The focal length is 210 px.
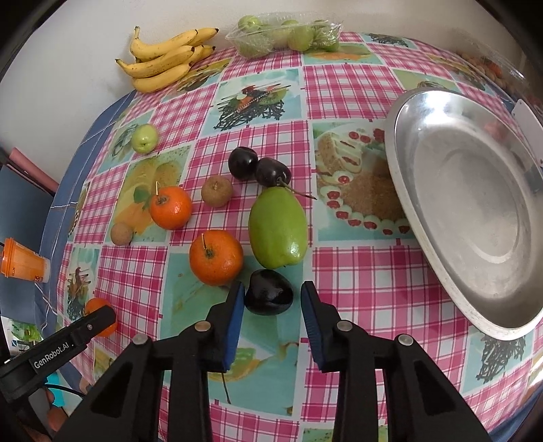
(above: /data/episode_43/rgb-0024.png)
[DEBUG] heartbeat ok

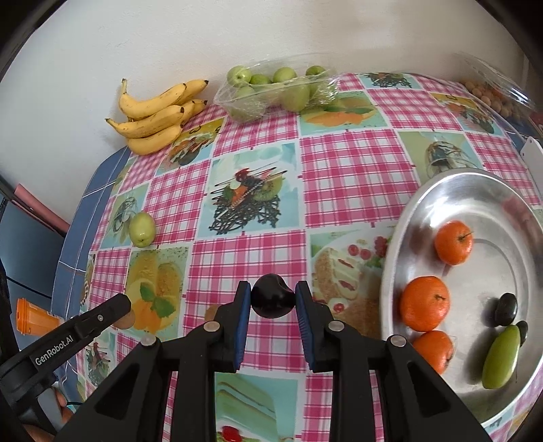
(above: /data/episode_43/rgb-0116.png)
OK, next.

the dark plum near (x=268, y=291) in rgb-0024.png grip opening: 2.8cm.
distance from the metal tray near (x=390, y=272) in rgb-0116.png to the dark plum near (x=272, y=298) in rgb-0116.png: 7.9cm.
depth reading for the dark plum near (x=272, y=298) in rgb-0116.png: 11.6cm.
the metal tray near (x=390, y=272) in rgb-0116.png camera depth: 12.0cm.
